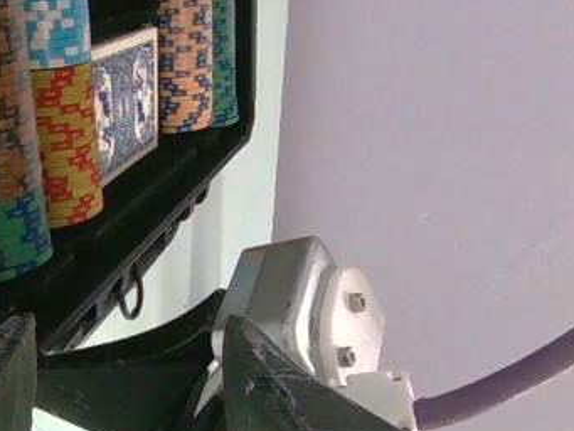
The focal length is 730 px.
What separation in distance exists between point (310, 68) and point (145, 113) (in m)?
0.500

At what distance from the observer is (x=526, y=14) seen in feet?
2.634

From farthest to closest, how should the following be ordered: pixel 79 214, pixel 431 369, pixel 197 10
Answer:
1. pixel 431 369
2. pixel 197 10
3. pixel 79 214

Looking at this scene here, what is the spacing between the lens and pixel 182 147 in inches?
16.26

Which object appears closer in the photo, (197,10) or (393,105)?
(197,10)

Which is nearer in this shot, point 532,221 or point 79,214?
point 79,214

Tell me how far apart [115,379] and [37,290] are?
4.5cm

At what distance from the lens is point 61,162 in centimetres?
26.4

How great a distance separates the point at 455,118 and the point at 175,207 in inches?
20.88

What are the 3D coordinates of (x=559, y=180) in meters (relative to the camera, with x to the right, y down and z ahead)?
(0.276, -0.035, 0.828)

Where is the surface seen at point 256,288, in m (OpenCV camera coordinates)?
(-0.009, 0.020, 0.201)

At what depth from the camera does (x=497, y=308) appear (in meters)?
0.866

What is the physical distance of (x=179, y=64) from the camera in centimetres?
39.6

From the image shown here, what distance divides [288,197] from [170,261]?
38.0 centimetres

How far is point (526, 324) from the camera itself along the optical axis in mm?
864

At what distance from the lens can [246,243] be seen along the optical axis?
746 millimetres

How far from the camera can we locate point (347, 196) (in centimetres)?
87.6

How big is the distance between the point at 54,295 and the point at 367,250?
2.105 ft

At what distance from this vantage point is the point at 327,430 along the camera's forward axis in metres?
0.088

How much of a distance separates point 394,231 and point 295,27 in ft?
0.849

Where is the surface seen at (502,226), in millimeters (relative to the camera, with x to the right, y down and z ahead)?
(227, 13, 849)

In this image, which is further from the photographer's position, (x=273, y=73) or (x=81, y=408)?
(x=273, y=73)

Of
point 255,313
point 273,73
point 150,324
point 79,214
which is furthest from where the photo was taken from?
point 273,73
